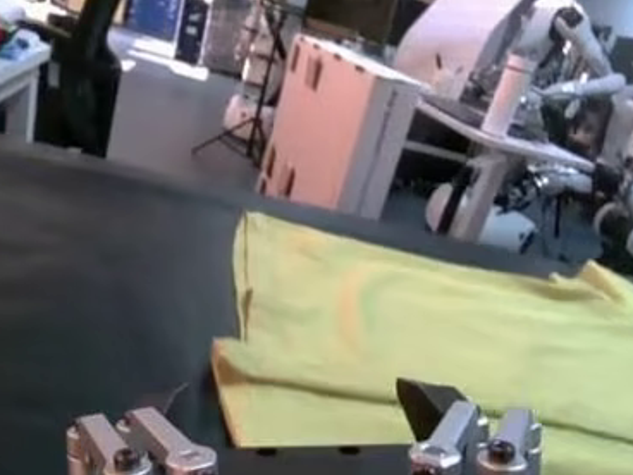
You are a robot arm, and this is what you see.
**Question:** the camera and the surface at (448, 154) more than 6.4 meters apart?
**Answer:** no

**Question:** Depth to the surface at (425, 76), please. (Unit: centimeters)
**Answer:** 259.5 centimeters

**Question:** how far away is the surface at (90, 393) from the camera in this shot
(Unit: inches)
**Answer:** 10.5 inches

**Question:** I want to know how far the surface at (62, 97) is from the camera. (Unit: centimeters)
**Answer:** 163.1 centimeters

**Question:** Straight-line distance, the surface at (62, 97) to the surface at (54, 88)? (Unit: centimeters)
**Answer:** 4.2 centimeters

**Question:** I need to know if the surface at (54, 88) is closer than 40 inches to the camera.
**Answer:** no

